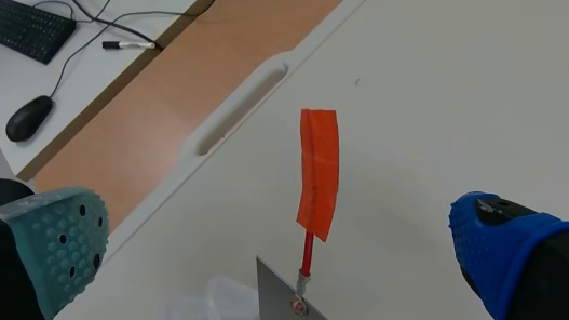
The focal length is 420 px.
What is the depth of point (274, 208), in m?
0.30
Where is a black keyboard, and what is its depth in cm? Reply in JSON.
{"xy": [24, 27], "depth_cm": 96.5}
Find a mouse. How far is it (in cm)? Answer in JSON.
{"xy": [28, 117], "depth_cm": 79.3}
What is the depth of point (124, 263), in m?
0.32
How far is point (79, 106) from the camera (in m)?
0.79
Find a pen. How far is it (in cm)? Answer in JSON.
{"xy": [131, 44], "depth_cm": 80.8}
